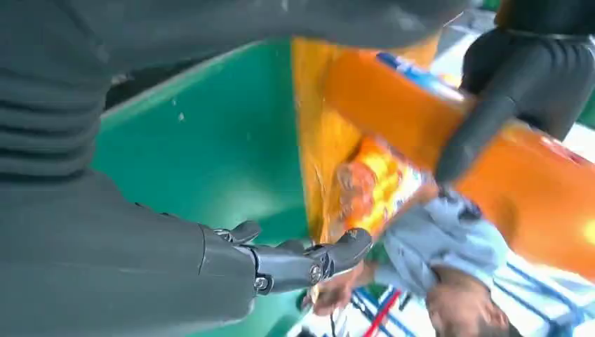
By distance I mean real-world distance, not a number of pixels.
The Euclidean distance from pixel (130, 130) to pixel (312, 203) measures 32 cm.
The camera's distance to pixel (312, 203) is greater than its distance to pixel (130, 130) by 27 cm.
Judging by eye, pixel (304, 222) is 50 cm from the camera.
